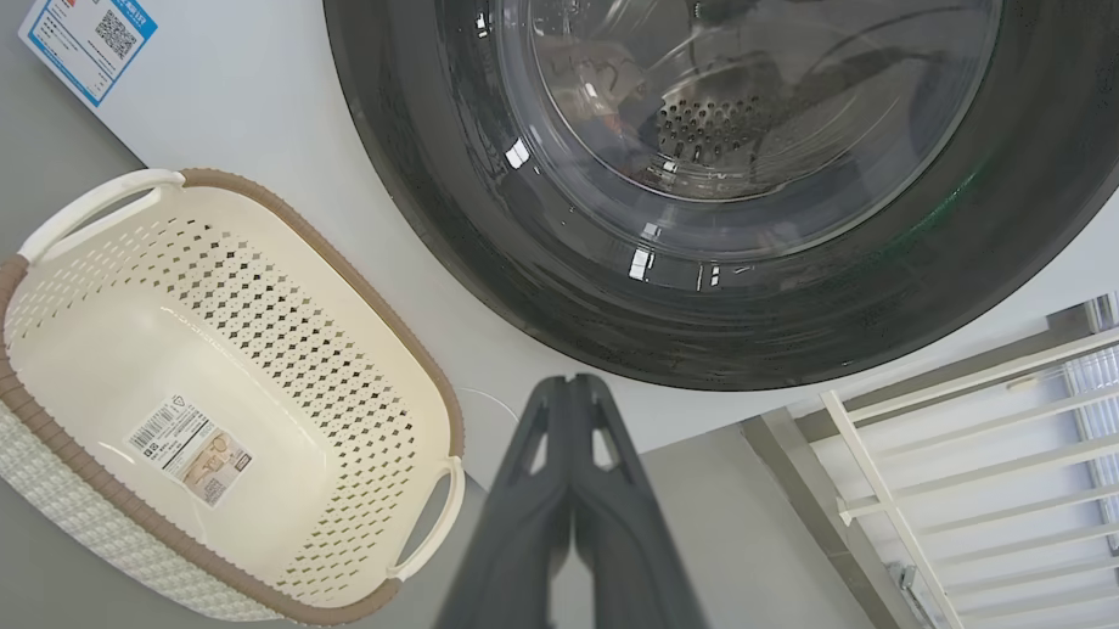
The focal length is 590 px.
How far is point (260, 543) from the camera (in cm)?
42.5
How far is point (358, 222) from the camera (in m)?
0.445
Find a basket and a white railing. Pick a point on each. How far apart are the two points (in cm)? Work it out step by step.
Basket: at (175, 348), depth ≈ 43.6 cm
White railing: at (1044, 443), depth ≈ 142.0 cm
Difference in the image plane ≈ 146.9 cm
Depth difference = 142.0 − 43.6 = 98.4 cm
Straight-line distance = √(difference in the image plane² + depth difference²) = √(146.9² + 98.4²) = 176.8 cm
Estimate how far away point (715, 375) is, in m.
0.425
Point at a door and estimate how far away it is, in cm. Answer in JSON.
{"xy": [420, 167], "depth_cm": 37.2}
